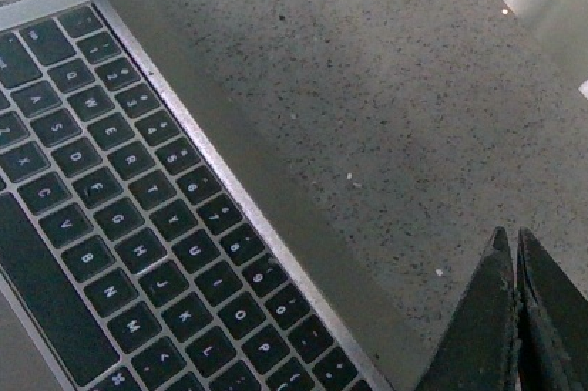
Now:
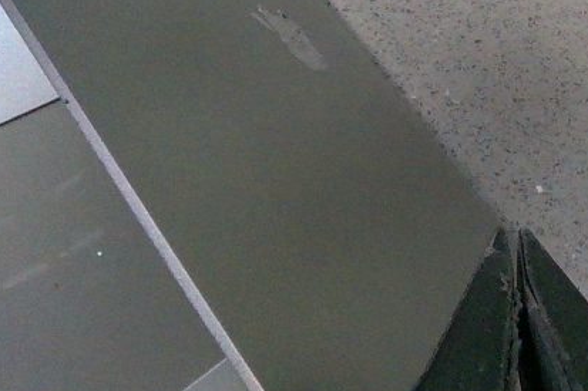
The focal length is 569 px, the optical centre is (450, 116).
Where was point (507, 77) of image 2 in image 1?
[412, 158]
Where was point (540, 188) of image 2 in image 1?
[440, 271]
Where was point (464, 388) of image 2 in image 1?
on the gripper
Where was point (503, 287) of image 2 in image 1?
on the gripper
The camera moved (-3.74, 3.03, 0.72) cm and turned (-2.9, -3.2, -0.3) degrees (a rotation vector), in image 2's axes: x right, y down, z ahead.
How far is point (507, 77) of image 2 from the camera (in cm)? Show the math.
Same point in image 1: (412, 158)
Lens distortion: small
Corrected for the turn = (412, 158) rotated by (2.9, 3.2, 0.3) degrees = (444, 129)
Shift in x = 444 - 507 = -63 px
Pixels from centre = 444 - 450 = -6 px
Depth = (focal length * move right - pixels from centre * move ahead) / shift = (569 * (-3.74) - (-6) * 0.72) / (-63) = (-2128.06 - (-4.32)) / (-63) = -2123.74 / (-63) = 33.7 cm
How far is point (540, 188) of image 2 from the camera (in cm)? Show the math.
Same point in image 1: (440, 271)
Lens distortion: small
Corrected for the turn = (440, 271) rotated by (2.9, 3.2, 0.3) degrees = (471, 241)
Shift in x = 471 - 540 = -69 px
Pixels from centre = 471 - 450 = 21 px
Depth = (focal length * move right - pixels from centre * move ahead) / shift = (569 * (-3.74) - 21 * 0.72) / (-69) = (-2128.06 - 15.12) / (-69) = -2143.18 / (-69) = 31.1 cm
